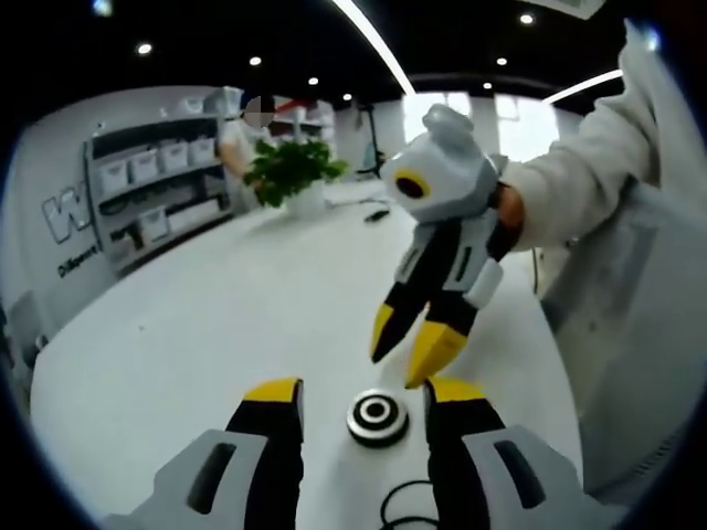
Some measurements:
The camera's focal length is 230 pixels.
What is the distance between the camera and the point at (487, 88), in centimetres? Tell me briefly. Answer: The point at (487, 88) sits 332.8 cm from the camera.
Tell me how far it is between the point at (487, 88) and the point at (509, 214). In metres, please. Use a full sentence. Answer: The direct distance between the point at (487, 88) and the point at (509, 214) works out to 5.644 m.
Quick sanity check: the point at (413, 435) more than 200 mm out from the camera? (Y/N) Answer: N
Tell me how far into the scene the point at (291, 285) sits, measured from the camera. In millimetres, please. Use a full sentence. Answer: In this image, the depth of the point at (291, 285) is roughly 361 mm.
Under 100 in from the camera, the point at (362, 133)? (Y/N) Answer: N
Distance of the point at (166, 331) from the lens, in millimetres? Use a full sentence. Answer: Along the camera's viewing axis, the point at (166, 331) is 268 mm out.
